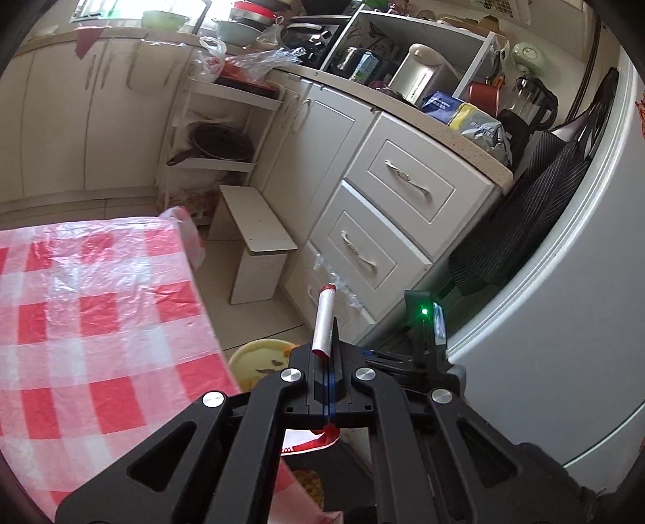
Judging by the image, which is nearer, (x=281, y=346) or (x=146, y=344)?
(x=146, y=344)

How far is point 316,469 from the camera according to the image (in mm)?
494

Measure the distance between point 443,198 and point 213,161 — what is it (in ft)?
2.560

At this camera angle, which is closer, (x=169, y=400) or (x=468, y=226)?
(x=169, y=400)

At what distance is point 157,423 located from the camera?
164mm

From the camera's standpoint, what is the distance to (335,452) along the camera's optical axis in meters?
0.563

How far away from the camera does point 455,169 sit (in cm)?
43.6

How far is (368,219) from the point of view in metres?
0.615

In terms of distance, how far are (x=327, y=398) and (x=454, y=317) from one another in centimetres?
104.2

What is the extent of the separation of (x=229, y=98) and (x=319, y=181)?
0.437 m

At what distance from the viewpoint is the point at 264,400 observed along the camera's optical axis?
68 millimetres

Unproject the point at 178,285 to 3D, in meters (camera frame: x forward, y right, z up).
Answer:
(0.298, -0.194, -0.032)

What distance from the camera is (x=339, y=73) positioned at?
79.5 centimetres

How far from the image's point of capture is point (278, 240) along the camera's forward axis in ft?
2.562

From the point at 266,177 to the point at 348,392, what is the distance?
3.124ft

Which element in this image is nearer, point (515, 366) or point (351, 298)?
point (515, 366)

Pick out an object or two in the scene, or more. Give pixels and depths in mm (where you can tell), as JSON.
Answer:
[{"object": "fridge", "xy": [564, 323]}, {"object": "bowl", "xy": [258, 355], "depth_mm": 511}]

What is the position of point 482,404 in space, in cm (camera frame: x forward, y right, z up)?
(32.5, 29.4, -25.9)
